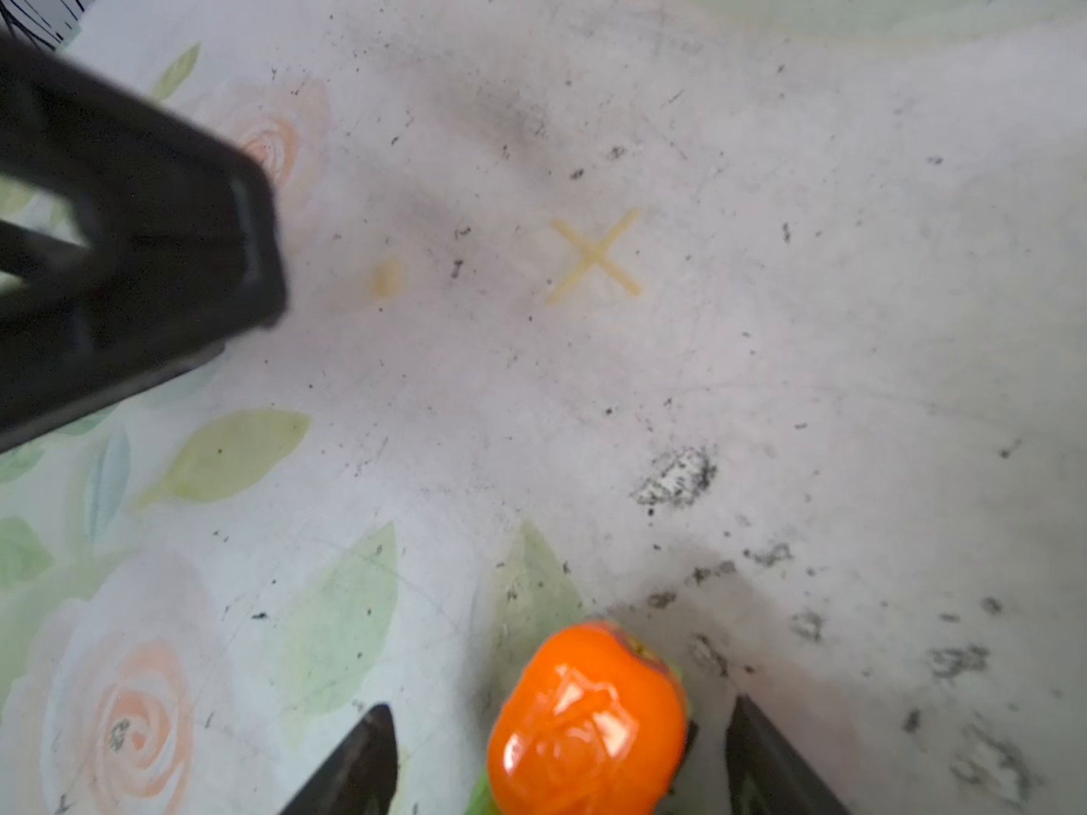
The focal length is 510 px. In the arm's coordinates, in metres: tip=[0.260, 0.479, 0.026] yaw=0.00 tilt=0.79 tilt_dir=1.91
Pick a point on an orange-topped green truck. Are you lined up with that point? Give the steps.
Orange-topped green truck: at (583, 746)
Where the gripper would land, going straight down: (555, 731)
Gap right in the image ≈ 0.012 m
Gap up in the image ≈ 0.004 m
Image right, in the arm's axes = (cos(yaw), sin(yaw)) = (cos(0.00), sin(0.00)) = (1.000, 0.000)
Image up, in the arm's axes = (-sin(yaw), cos(yaw)) = (0.000, 1.000)
Move = gap right × image right + gap up × image up = 0.012 × (1.000, 0.000) + 0.004 × (0.000, 1.000) = (0.012, 0.004) m
Target = tip + move = (0.260, 0.479) + (0.012, 0.004) = (0.272, 0.483) m
Length of the move = √(0.012² + 0.004²) = 0.013 m
Lined up (within 0.02 m)? 0.013 < 0.02, so yes
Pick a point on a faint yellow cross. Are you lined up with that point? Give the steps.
Faint yellow cross: at (593, 258)
Where the gripper would land, going straight down: (555, 731)
Gap right in the image ≈ 0.006 m
Gap up in the image ≈ 0.101 m
Image right, in the arm's axes = (cos(yaw), sin(yaw)) = (cos(0.00), sin(0.00)) = (1.000, 0.000)
Image up, in the arm's axes = (-sin(yaw), cos(yaw)) = (0.000, 1.000)
Move = gap right × image right + gap up × image up = 0.006 × (1.000, 0.000) + 0.101 × (0.000, 1.000) = (0.006, 0.101) m
Target = tip + move = (0.260, 0.479) + (0.006, 0.101) = (0.266, 0.580) m
Length of the move = √(0.006² + 0.101²) = 0.101 m
Lined up (within 0.02 m)? 0.101 ≥ 0.02, so no
